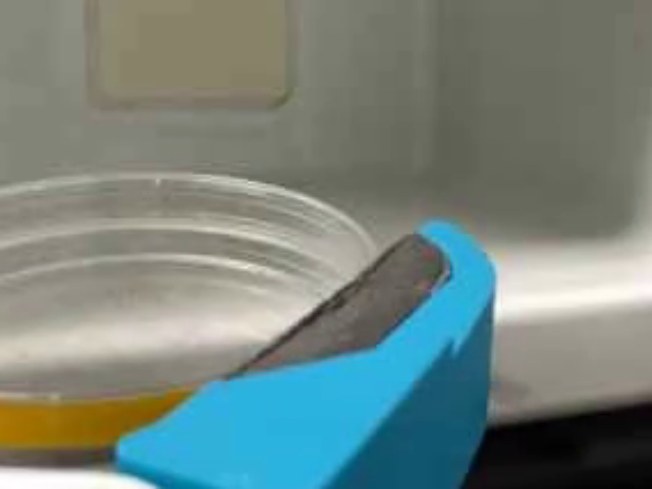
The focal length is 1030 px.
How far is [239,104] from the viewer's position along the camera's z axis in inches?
20.84

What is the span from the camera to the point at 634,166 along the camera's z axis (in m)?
0.382

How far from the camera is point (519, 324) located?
294 millimetres

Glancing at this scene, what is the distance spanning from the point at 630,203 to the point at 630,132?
0.089ft

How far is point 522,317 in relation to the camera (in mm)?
294

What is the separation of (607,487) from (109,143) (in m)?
0.297

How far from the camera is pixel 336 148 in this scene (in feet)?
1.796

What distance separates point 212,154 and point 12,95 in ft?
0.324

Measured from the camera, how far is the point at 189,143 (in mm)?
525

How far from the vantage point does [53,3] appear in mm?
488

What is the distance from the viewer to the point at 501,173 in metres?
0.490

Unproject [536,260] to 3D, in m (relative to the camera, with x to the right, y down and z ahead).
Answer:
(0.073, 0.006, 0.355)

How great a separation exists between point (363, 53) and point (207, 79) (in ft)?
0.272

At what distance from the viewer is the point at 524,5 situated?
0.456 metres

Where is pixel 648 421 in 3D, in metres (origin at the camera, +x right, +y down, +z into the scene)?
(0.099, 0.054, 0.316)

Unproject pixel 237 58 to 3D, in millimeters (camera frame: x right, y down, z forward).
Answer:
(-45, -94, 523)

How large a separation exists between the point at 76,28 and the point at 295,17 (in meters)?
0.108

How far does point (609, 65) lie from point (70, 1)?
25.4 centimetres
